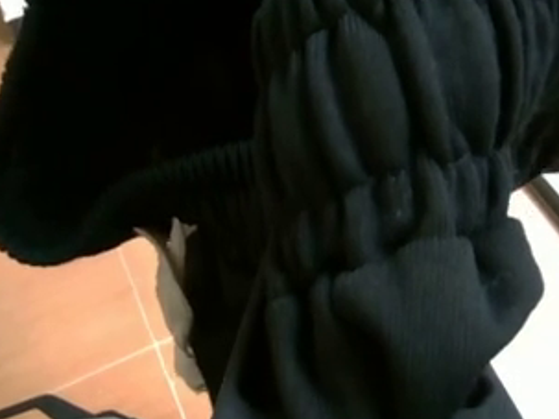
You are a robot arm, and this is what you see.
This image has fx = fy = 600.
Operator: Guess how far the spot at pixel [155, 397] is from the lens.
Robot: 3.9 feet.
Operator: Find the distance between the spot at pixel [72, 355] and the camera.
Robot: 4.1 feet.
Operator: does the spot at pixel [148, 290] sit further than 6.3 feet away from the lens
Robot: No.
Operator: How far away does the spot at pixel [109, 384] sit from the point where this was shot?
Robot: 4.0 feet.
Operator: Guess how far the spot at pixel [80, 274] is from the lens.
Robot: 4.4 feet.
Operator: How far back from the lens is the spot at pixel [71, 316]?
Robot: 4.3 feet.
